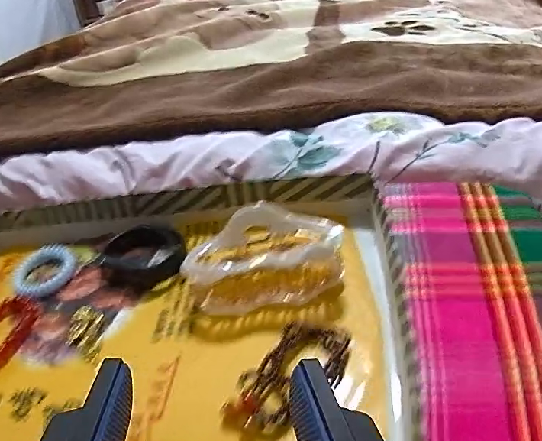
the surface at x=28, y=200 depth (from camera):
58.9 centimetres
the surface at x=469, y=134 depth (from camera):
50.4 centimetres
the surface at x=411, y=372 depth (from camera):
19.0 centimetres
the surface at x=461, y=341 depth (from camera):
23.1 centimetres
